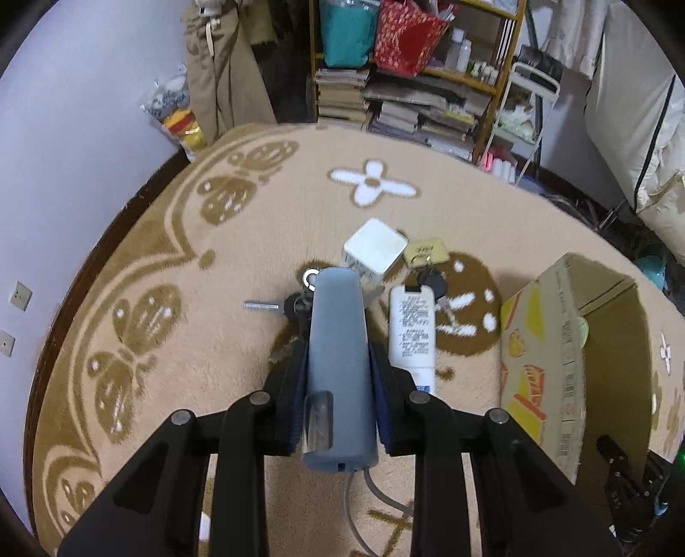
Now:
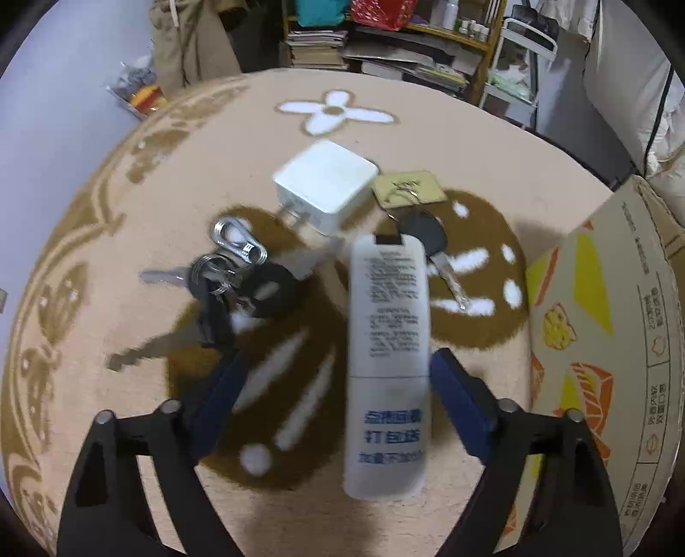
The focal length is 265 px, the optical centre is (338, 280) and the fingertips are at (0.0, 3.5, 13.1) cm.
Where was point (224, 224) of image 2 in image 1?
[309, 274]
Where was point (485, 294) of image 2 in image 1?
[471, 322]
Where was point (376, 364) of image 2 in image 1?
[405, 361]
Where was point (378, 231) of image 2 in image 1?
[406, 282]
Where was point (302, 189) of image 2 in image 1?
[361, 255]
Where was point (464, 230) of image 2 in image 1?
[460, 281]
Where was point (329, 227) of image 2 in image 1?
[378, 281]
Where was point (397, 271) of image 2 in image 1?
[417, 308]
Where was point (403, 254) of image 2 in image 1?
[421, 298]
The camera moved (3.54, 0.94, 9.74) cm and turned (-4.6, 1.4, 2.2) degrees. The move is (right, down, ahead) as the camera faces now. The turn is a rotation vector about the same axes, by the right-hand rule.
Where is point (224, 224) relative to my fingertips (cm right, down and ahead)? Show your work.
Same point in image 1: (309, 274)
Lens distortion: too large to triangulate
Depth by eye ≈ 15.4 cm
Right of the camera ≈ -7.2 cm
Down from the camera ≈ -3.5 cm
From the fingertips = (right, down, depth) - fingertips = (-7.2, -3.5, 15.4) - (0.0, 3.5, 13.1) = (-7.2, -7.0, 2.3) cm
If I closed now, would that point be between the fingertips? no
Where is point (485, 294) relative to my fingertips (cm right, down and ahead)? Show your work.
Same point in image 1: (471, 322)
Lens distortion: too large to triangulate
Depth by eye ≈ 14.8 cm
Right of the camera ≈ 9.3 cm
Down from the camera ≈ 0.9 cm
From the fingertips = (right, down, depth) - fingertips = (9.3, 0.9, 14.8) - (0.0, 3.5, 13.1) = (9.3, -2.6, 1.7) cm
If I closed now, would that point be between the fingertips? no
